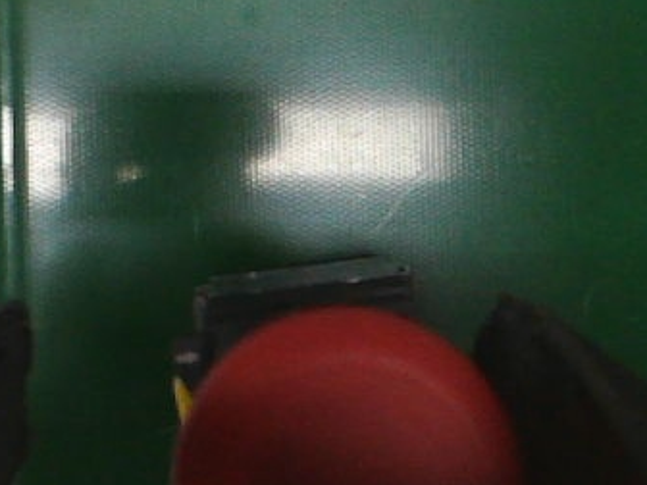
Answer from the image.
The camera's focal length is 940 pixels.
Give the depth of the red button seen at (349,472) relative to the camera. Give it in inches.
The range from the camera to the red button seen at (349,472) is 4.1 inches.

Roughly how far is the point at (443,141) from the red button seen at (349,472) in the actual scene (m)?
The point at (443,141) and the red button seen at (349,472) are 0.089 metres apart.

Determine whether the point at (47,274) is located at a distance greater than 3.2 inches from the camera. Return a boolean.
True

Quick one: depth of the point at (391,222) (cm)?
The point at (391,222) sits 17.9 centimetres from the camera.

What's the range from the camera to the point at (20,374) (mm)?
The point at (20,374) is at a depth of 115 millimetres.

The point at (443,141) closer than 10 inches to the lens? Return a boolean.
True

